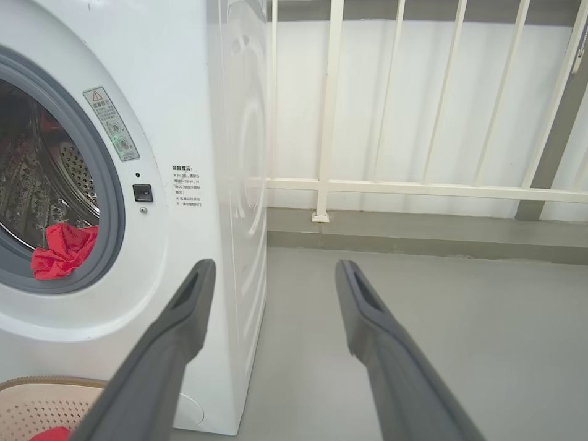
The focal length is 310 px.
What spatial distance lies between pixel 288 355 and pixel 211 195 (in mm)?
476

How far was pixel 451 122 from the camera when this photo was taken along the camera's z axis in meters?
1.137

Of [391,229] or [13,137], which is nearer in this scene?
[13,137]

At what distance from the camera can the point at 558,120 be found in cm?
112.1

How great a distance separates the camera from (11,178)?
1.846 ft

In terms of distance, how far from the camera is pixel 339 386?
1.892 feet

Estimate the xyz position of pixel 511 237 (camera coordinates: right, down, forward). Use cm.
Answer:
(75.0, 6.1, 111.1)

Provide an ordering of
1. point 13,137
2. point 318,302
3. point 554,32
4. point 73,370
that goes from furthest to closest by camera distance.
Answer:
1. point 554,32
2. point 318,302
3. point 13,137
4. point 73,370

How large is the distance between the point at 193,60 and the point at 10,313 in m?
0.465

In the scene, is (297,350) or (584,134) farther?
(584,134)

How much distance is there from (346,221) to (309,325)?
56.1cm

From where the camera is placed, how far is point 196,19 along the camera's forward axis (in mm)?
252

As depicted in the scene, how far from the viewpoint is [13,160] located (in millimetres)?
570

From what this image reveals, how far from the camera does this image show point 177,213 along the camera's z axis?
1.040ft

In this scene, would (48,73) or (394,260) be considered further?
(394,260)

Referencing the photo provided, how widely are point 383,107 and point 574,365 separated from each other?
0.879 m

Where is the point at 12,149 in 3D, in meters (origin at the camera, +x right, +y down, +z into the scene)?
(-0.563, -0.145, 0.569)

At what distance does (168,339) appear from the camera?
0.066 meters

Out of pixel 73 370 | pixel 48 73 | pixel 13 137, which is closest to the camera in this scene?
pixel 48 73

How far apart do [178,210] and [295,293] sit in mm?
607

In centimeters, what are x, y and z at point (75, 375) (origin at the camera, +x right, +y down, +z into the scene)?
(-34.7, 24.6, 43.6)

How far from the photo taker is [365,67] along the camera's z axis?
1072 mm

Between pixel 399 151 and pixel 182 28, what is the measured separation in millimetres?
1027
